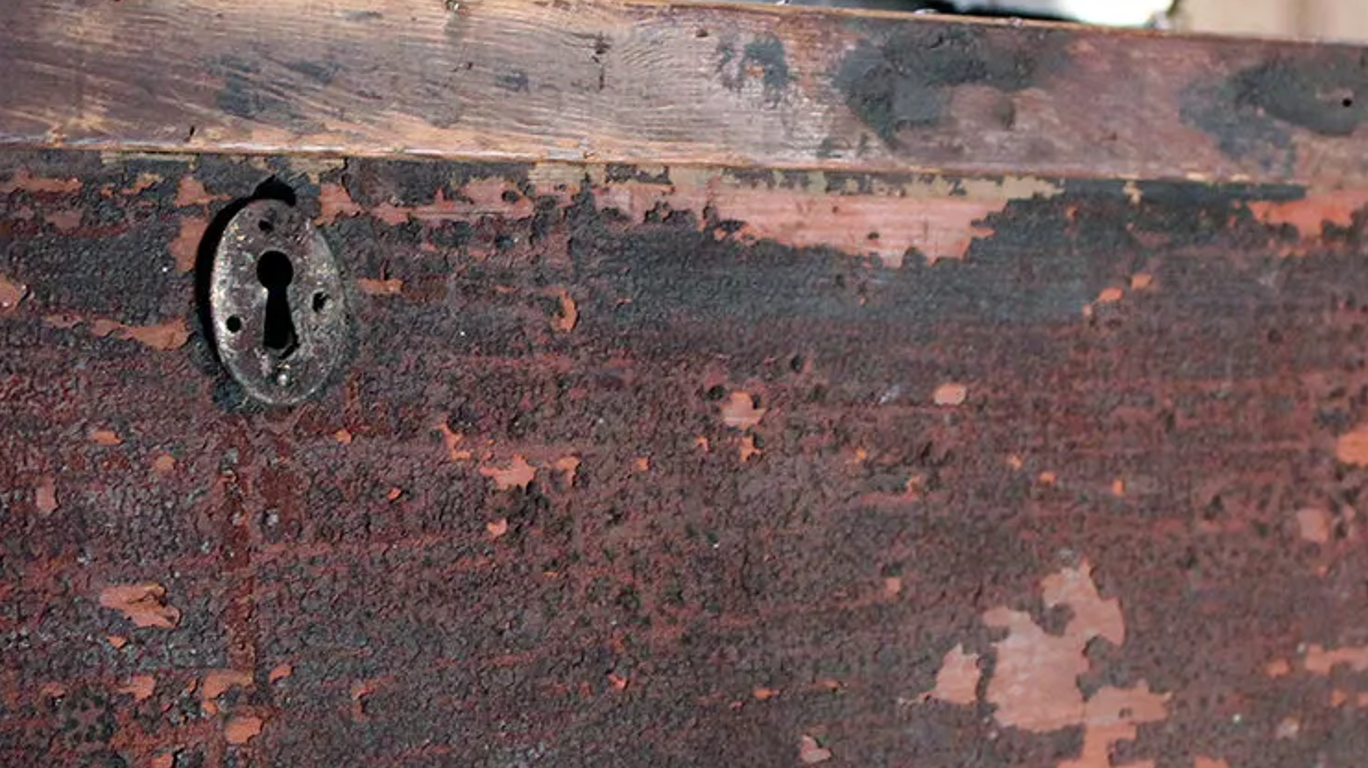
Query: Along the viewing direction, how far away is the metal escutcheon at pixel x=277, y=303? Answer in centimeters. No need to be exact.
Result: 76 centimeters
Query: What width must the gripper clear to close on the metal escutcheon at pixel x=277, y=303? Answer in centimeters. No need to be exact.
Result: 3 centimeters
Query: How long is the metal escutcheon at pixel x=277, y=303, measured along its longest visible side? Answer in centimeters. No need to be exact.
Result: 5 centimeters
